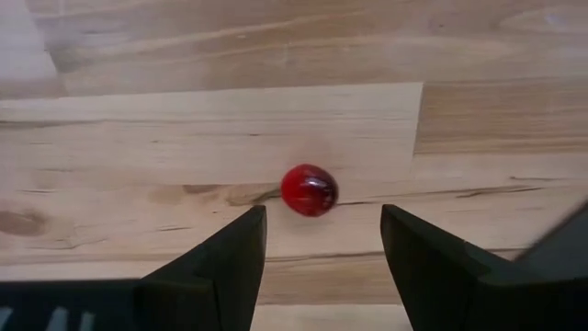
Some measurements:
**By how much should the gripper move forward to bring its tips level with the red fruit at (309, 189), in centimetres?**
1.4cm in the pointing direction.

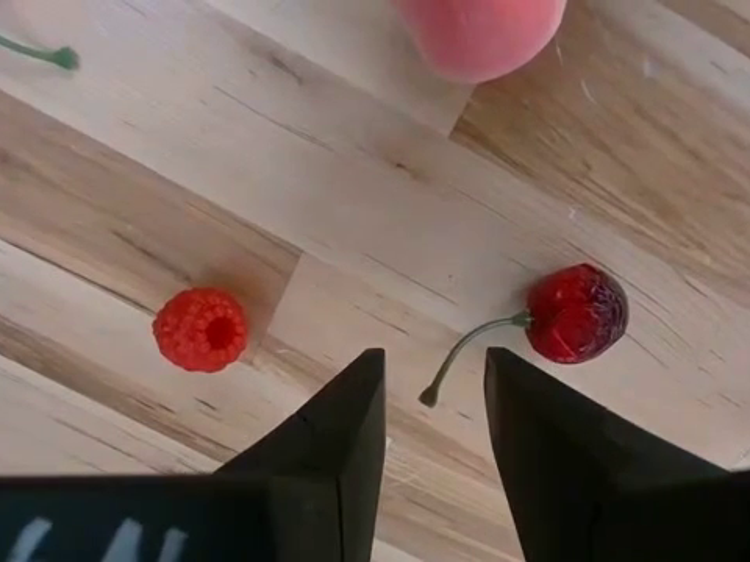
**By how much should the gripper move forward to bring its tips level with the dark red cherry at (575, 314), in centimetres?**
1.6cm in the pointing direction.

